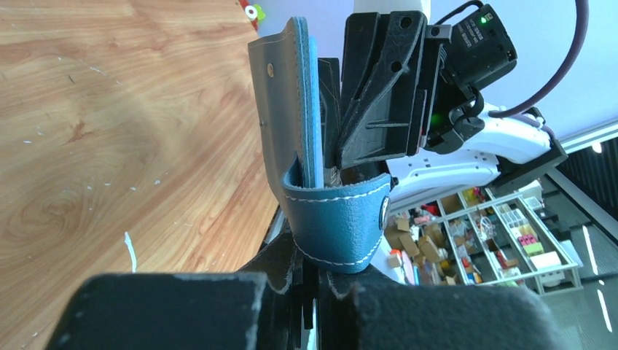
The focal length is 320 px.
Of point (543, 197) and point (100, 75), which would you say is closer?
point (100, 75)

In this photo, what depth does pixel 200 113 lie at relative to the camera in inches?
15.01

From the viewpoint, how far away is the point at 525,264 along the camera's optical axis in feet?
13.20

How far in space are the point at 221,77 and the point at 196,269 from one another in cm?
29.0

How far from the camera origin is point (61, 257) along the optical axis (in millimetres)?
196

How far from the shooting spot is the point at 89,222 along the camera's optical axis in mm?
218

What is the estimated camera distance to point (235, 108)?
18.04 inches

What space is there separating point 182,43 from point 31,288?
0.33 meters

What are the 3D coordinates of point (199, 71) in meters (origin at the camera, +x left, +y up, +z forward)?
(0.151, 0.139, 0.410)

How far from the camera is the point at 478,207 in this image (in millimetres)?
4528

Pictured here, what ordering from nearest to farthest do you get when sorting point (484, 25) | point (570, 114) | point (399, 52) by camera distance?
point (399, 52) → point (484, 25) → point (570, 114)

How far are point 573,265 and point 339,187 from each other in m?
4.93

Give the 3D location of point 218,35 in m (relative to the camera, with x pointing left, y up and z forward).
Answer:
(0.153, 0.229, 0.502)

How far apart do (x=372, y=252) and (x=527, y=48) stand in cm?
75.5

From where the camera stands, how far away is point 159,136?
308mm

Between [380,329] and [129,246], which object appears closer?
[380,329]

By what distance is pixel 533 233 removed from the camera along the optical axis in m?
4.16

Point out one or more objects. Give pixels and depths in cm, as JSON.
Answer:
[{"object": "storage bins", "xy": [510, 233], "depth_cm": 423.4}]
